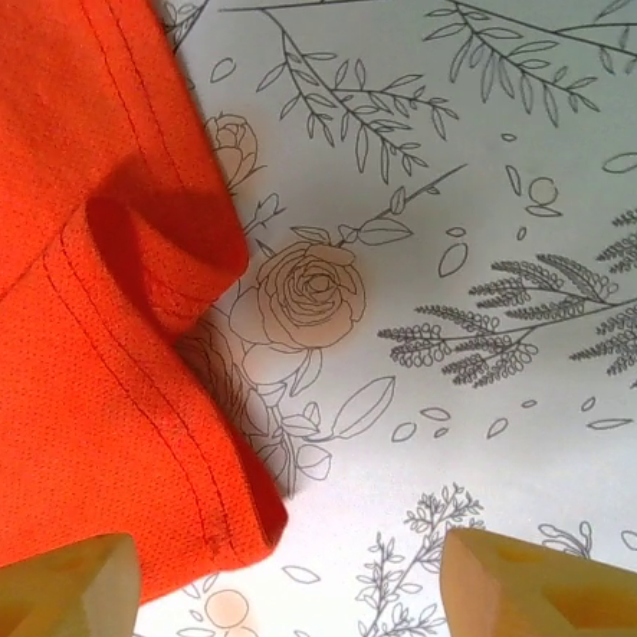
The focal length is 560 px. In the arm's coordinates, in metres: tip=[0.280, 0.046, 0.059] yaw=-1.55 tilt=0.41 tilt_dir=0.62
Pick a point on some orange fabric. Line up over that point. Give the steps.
Orange fabric: pixel (28, 222)
Where the gripper would land: (334, 465)
Error right in the picture ≈ -0.079 m
Error up in the picture ≈ 0.063 m
Picture right, in the arm's axes = (cos(yaw), sin(yaw)) = (cos(-1.55), sin(-1.55)) = (0.021, -1.000)
Picture up, in the arm's axes = (-sin(yaw), cos(yaw)) = (1.000, 0.021)
Move = error right * picture right + error up * picture up = -0.079 * (0.021, -1.000) + 0.063 * (1.000, 0.021) = (0.061, 0.080) m
New position = tip + move = (0.280, 0.046) + (0.061, 0.080) = (0.341, 0.126) m
Distance to move = sqrt(0.061^2 + 0.080^2) = 0.101 m
Lined up before moving (within 0.02 m)? 0.101 >= 0.02, so no
